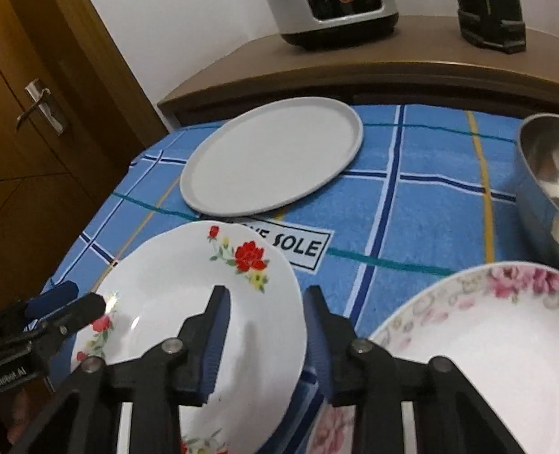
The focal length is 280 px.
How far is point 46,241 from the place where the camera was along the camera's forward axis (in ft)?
1.53

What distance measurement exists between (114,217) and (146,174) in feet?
0.26

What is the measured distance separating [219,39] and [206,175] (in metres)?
0.51

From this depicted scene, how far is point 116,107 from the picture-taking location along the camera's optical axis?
40.2 centimetres

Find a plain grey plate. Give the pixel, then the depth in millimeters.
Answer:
(272, 152), 278 millimeters

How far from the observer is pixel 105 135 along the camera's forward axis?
506 millimetres

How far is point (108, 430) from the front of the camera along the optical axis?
0.04 metres

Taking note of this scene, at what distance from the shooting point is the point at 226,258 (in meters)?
0.18

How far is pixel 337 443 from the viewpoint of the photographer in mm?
90

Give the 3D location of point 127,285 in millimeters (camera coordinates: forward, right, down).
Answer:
(191, -120, 47)

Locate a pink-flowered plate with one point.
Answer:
(496, 366)

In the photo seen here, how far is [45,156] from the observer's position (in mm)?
437

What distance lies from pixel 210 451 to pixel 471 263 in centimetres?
17.7

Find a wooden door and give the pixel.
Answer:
[4, 97]

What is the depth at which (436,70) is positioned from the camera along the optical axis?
234mm

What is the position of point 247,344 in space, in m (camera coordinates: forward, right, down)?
(0.147, -0.018, 0.068)

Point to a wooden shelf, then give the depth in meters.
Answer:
[407,67], 0.251 meters

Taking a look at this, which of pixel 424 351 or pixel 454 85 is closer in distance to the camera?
pixel 424 351

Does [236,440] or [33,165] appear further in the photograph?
[33,165]

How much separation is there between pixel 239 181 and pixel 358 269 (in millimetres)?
150
